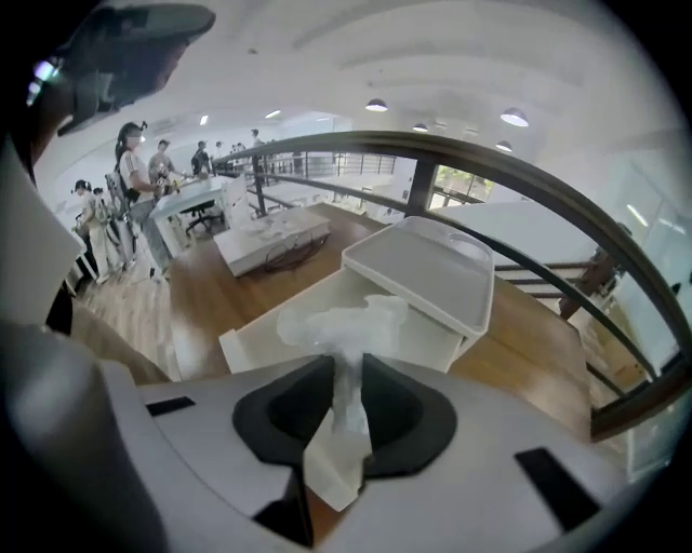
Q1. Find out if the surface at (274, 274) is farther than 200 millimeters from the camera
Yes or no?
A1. Yes

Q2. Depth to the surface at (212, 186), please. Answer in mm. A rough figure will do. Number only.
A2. 1117

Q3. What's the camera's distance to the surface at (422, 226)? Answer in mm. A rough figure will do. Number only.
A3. 333

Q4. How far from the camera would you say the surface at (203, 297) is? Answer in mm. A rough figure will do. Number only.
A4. 272

